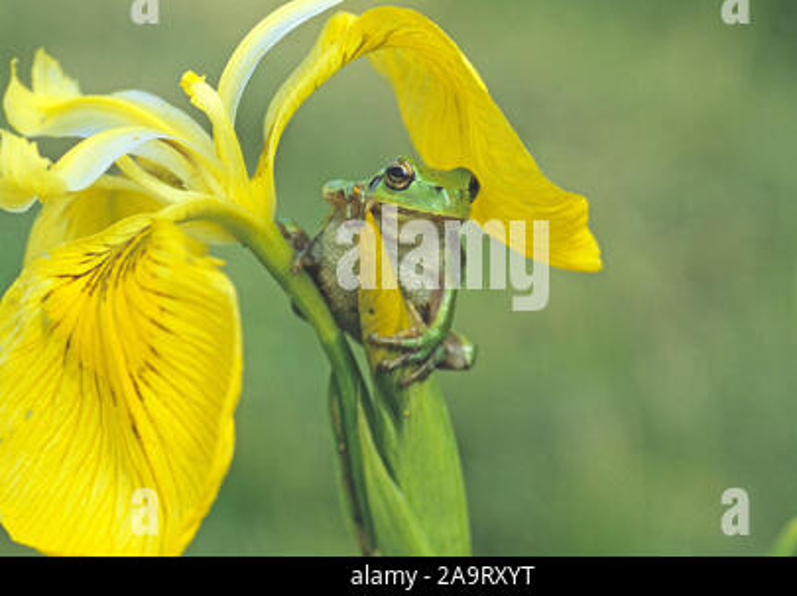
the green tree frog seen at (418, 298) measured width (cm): 2.1
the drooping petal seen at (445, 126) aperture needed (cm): 3.2
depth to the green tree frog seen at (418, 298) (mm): 200
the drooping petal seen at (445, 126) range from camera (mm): 223
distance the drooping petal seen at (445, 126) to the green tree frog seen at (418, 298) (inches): 1.3
